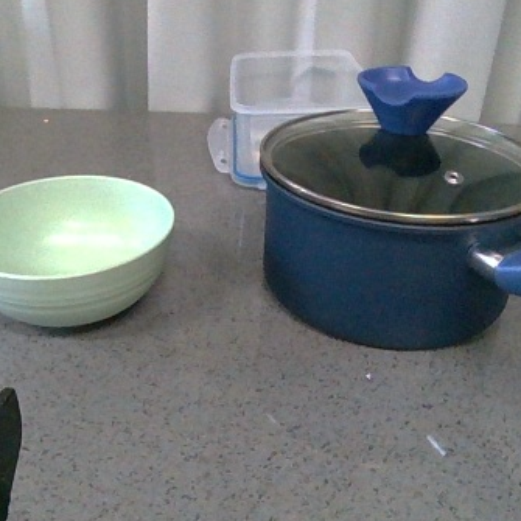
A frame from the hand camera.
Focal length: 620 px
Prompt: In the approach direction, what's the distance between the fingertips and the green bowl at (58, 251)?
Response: 29.7cm

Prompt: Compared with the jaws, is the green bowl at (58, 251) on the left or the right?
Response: Left

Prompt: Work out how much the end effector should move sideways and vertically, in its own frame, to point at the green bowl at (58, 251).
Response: 11.4cm to the left and 13.4cm down

